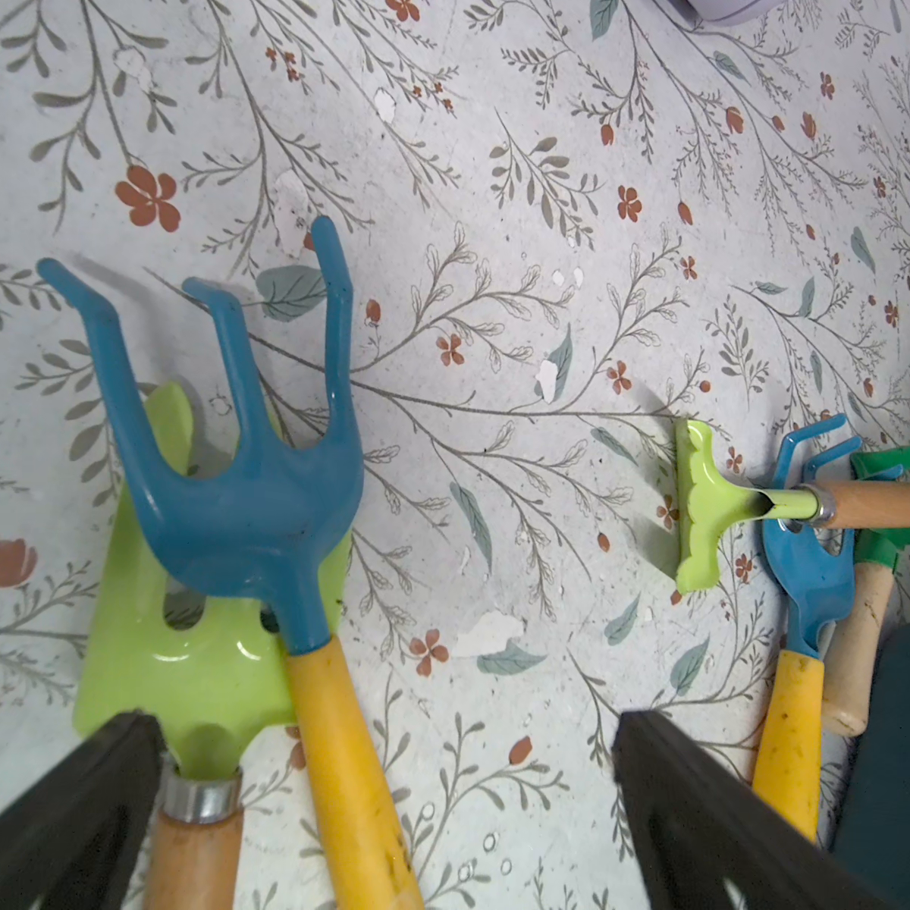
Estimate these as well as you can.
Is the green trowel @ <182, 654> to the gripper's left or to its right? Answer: left
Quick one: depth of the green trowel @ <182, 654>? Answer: 134 millimetres
